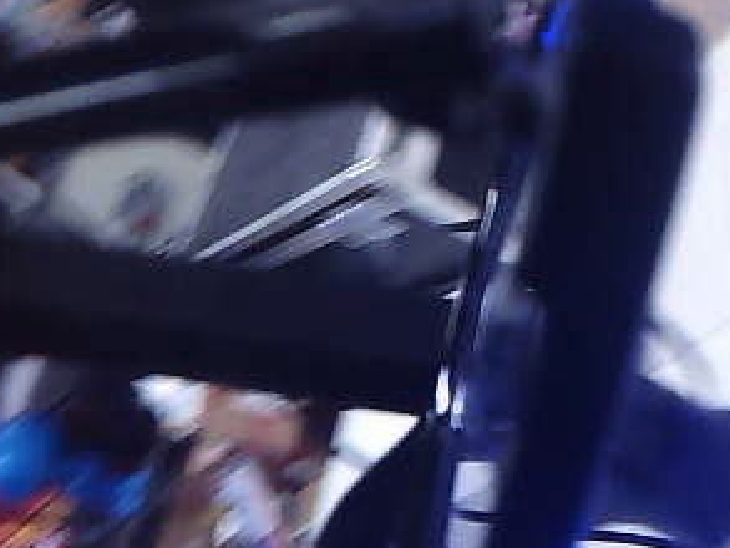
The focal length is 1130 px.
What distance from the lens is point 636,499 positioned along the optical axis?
0.448 m

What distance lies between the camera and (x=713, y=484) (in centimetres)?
46.1

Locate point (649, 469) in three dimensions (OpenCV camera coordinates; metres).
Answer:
(0.111, 0.077, 0.445)

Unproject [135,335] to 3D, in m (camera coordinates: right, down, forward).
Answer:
(-0.089, 0.023, 0.467)

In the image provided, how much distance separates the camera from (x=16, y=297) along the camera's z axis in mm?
473

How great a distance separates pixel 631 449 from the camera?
440 mm

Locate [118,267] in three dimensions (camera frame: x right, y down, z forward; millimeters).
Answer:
(-99, -3, 478)

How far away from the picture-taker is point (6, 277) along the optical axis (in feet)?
1.562

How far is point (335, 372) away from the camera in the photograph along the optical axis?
451 mm

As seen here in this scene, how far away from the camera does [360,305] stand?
1.505ft

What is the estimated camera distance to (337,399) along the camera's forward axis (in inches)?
18.14

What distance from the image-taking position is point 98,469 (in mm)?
2428
